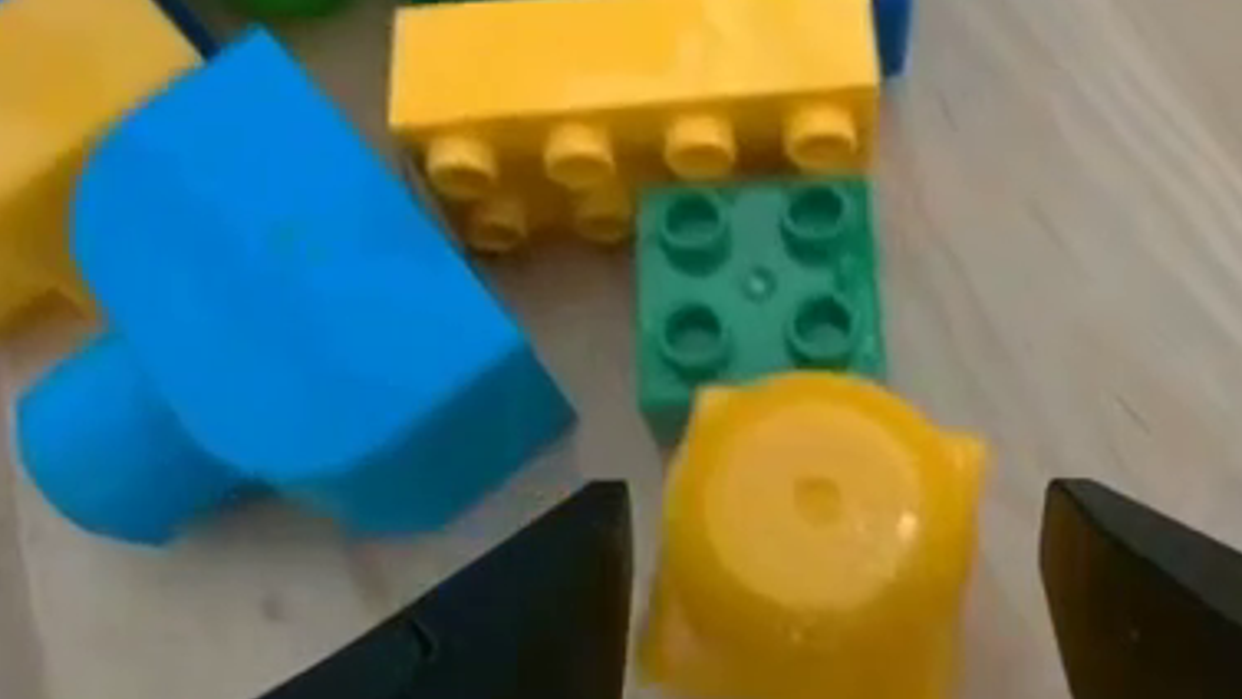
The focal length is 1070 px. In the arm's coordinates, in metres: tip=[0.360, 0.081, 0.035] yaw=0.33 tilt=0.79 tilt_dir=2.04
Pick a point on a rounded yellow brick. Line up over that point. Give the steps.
Rounded yellow brick: at (808, 548)
Where the gripper would land: (836, 519)
Offset right in the image ≈ -0.001 m
Offset up in the image ≈ -0.006 m
Image right, in the arm's axes = (cos(yaw), sin(yaw)) = (cos(0.33), sin(0.33)) = (0.946, 0.324)
Image up, in the arm's axes = (-sin(yaw), cos(yaw)) = (-0.324, 0.946)
Move = offset right × image right + offset up × image up = -0.001 × (0.946, 0.324) + (-0.006) × (-0.324, 0.946) = (0.001, -0.006) m
Target = tip + move = (0.360, 0.081) + (0.001, -0.006) = (0.361, 0.075) m
Distance to move = √(0.001² + (-0.006)²) = 0.006 m
Lined up before moving (within 0.02 m)? 0.006 < 0.02, so yes
